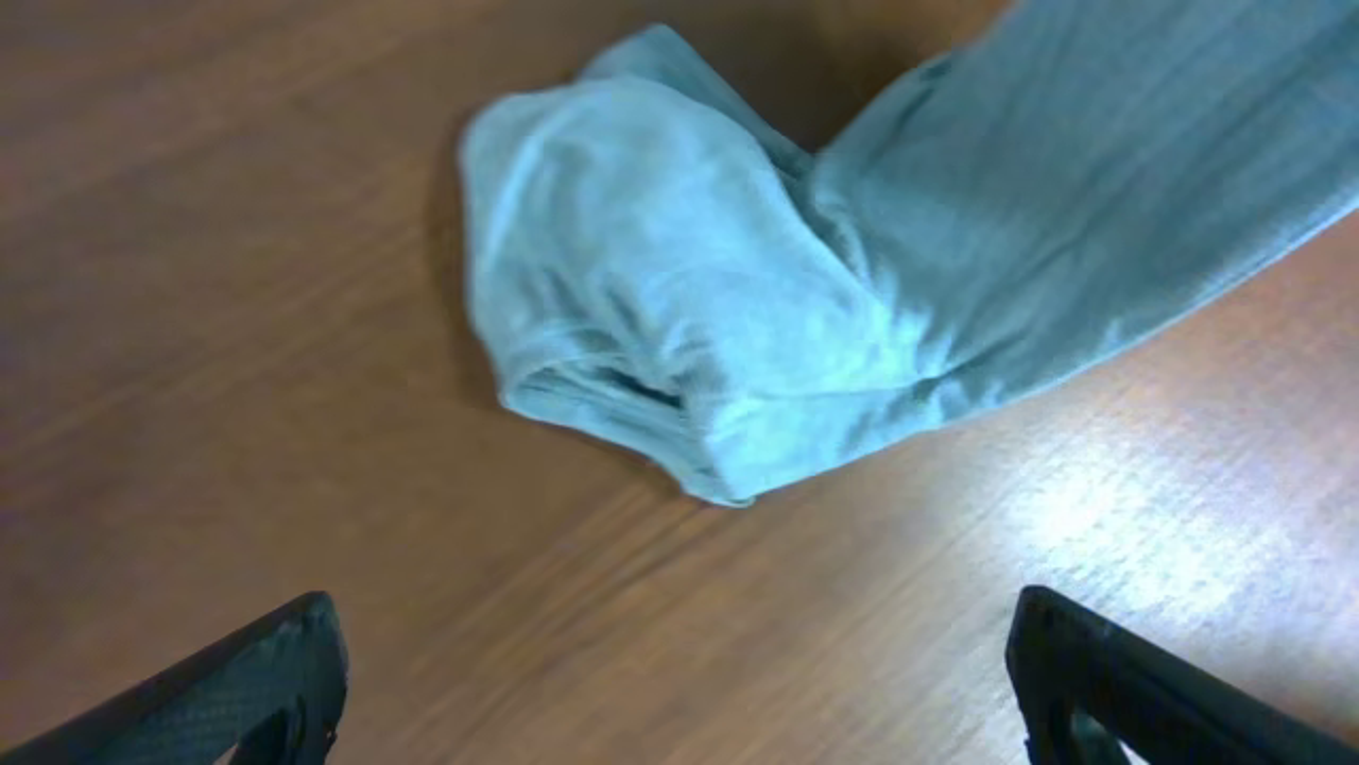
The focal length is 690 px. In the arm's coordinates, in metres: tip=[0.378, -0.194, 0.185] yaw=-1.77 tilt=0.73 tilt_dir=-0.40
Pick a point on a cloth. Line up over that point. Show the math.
Cloth: at (757, 304)
Where the gripper would land: (594, 584)
Offset right in the image ≈ 0.052 m
Offset up in the image ≈ 0.102 m
Image right, in the arm's axes = (cos(yaw), sin(yaw)) = (cos(-1.77), sin(-1.77)) = (-0.198, -0.980)
Image up, in the arm's axes = (-sin(yaw), cos(yaw)) = (0.980, -0.198)
Move = offset right × image right + offset up × image up = 0.052 × (-0.198, -0.980) + 0.102 × (0.980, -0.198) = (0.090, -0.071) m
Goal = tip + move = (0.378, -0.194) + (0.090, -0.071) = (0.468, -0.265) m
Distance to move = √(0.090² + (-0.071)²) = 0.115 m
Lined up before the move (within 0.02 m)? 0.115 ≥ 0.02, so no
